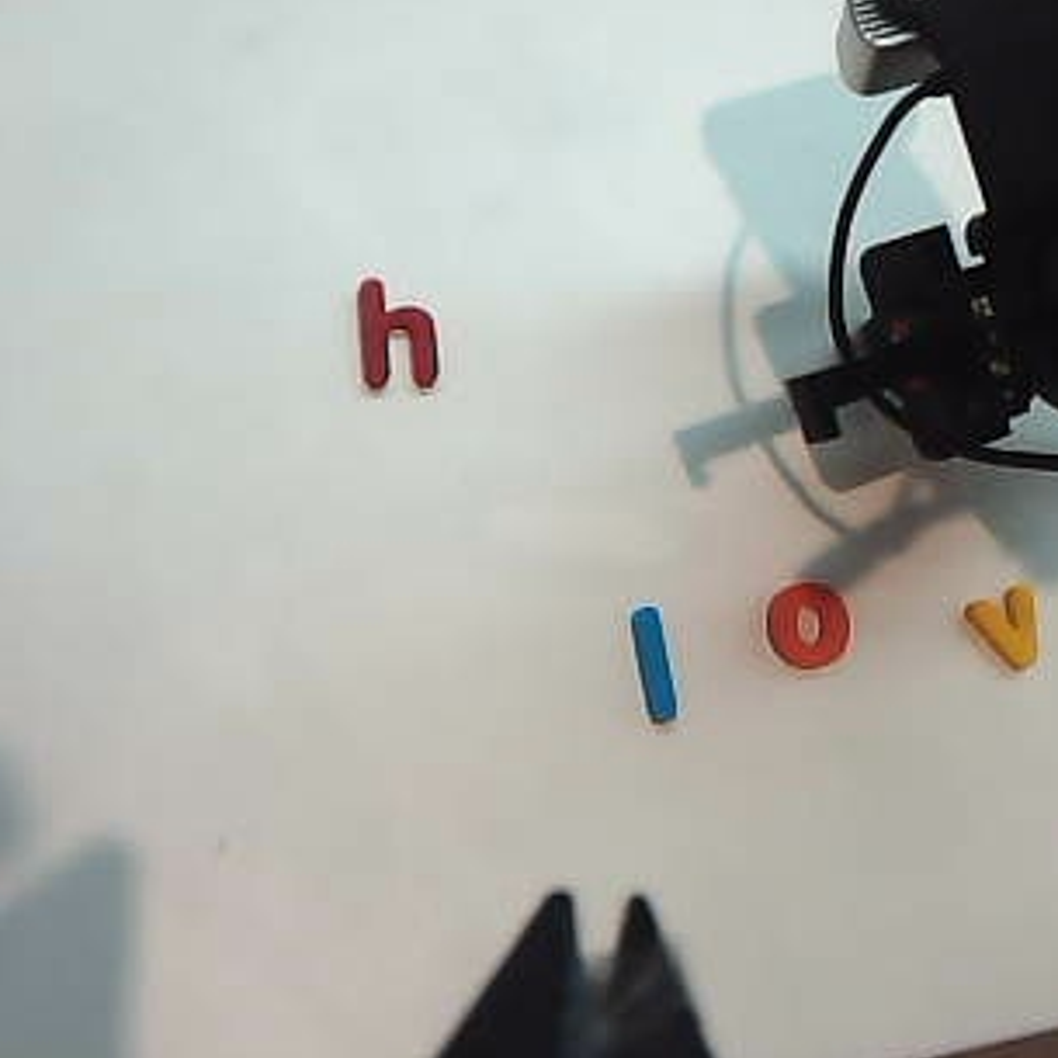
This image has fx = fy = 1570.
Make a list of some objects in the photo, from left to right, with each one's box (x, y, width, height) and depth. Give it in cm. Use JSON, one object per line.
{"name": "red letter h", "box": [357, 278, 84, 111], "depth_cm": 45.0}
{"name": "red letter o", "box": [767, 583, 83, 86], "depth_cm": 46.0}
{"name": "yellow letter v", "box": [964, 586, 73, 83], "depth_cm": 48.1}

